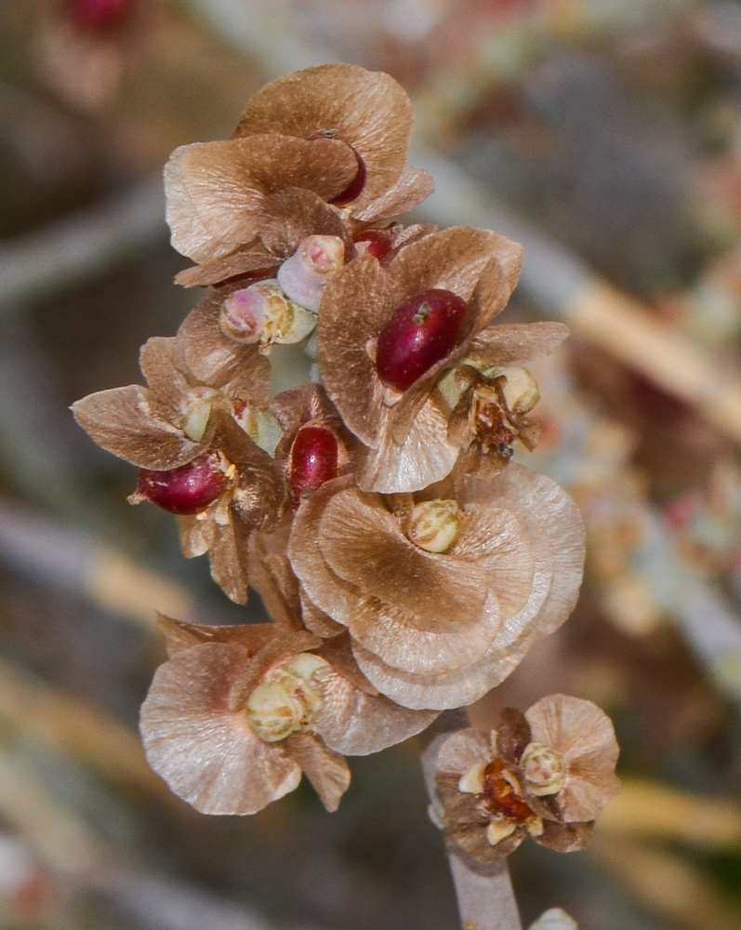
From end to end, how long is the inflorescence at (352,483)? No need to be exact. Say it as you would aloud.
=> Two centimetres
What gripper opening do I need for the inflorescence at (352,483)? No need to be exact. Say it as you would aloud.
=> One centimetre
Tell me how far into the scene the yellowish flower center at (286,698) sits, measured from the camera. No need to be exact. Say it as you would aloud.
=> Four centimetres
